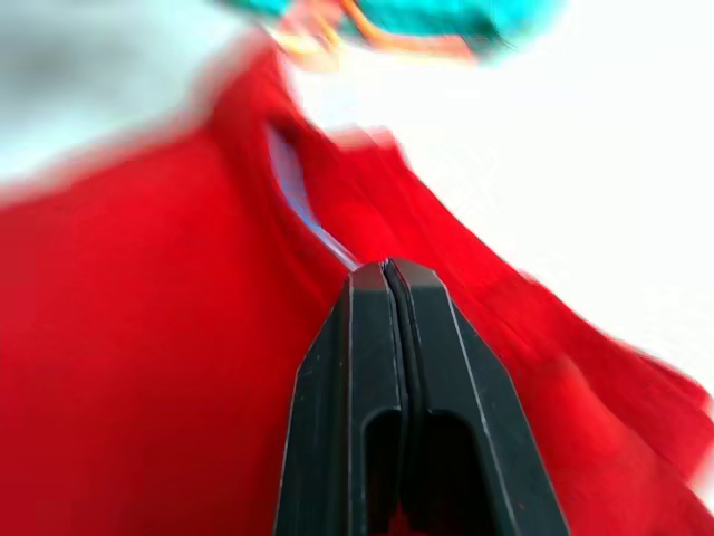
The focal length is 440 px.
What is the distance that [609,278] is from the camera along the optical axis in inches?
5.75

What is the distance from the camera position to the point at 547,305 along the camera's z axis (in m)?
0.124

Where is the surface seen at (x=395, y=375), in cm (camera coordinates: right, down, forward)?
(0.5, 1.5, 5.9)

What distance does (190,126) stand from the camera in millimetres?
173

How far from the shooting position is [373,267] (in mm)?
86

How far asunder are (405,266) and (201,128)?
12.1cm

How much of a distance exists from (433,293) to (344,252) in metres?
0.049

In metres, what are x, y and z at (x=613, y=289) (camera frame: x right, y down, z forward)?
(0.084, 0.008, 0.141)

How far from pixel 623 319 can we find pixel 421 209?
7.0 centimetres

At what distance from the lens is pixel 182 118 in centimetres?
17.9

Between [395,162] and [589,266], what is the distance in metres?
0.077

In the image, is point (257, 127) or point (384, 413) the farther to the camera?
point (257, 127)

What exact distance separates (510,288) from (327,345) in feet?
0.255

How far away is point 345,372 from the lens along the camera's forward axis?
0.061 meters

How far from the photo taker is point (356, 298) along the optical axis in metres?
0.072

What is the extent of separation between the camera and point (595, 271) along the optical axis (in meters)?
0.148

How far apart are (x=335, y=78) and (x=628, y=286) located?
161mm

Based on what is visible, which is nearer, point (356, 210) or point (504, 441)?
point (504, 441)

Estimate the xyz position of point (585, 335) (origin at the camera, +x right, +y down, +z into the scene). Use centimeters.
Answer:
(6.2, 1.8, 11.6)

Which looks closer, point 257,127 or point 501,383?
point 501,383

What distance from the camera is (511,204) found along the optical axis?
174mm
